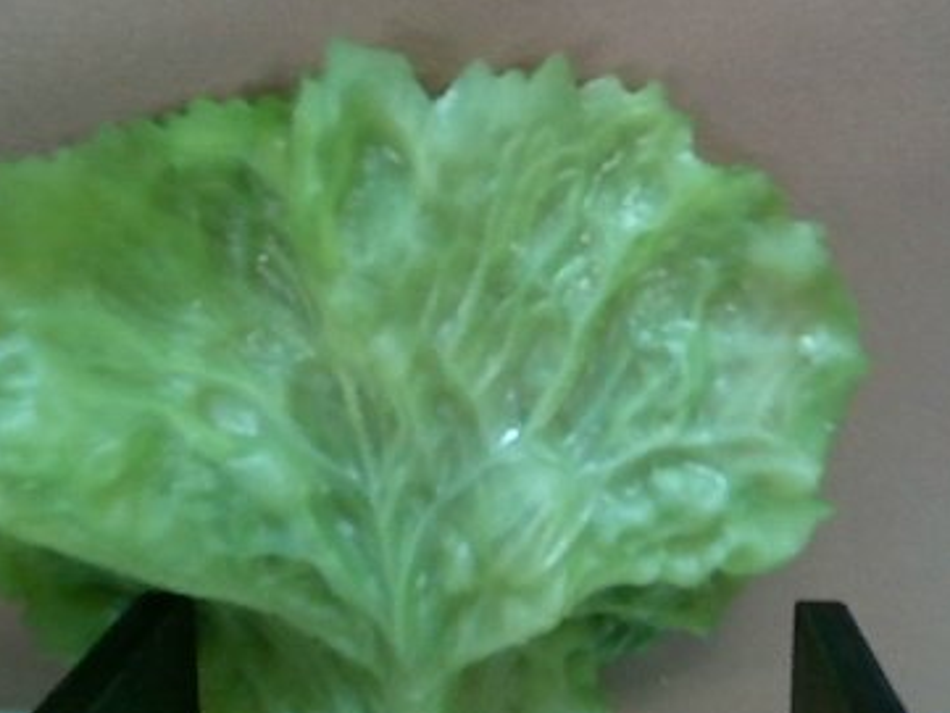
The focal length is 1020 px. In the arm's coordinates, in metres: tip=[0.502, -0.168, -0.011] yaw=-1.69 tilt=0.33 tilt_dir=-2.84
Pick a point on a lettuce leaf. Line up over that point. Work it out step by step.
Lettuce leaf: at (382, 409)
Spot straight below the gripper: (502, 621)
Gap right in the picture ≈ -0.015 m
Gap up in the picture ≈ 0.056 m
Picture right, in the arm's axes = (cos(yaw), sin(yaw)) = (cos(-1.69), sin(-1.69)) = (-0.119, -0.993)
Picture up, in the arm's axes = (-sin(yaw), cos(yaw)) = (0.993, -0.119)
Move = gap right * picture right + gap up * picture up = -0.015 * (-0.119, -0.993) + 0.056 * (0.993, -0.119) = (0.057, 0.008) m
Goal = tip + move = (0.502, -0.168) + (0.057, 0.008) = (0.559, -0.160) m
Distance to move = sqrt(0.057^2 + 0.008^2) = 0.058 m
Already lined up (within 0.02 m)? 0.058 >= 0.02, so no
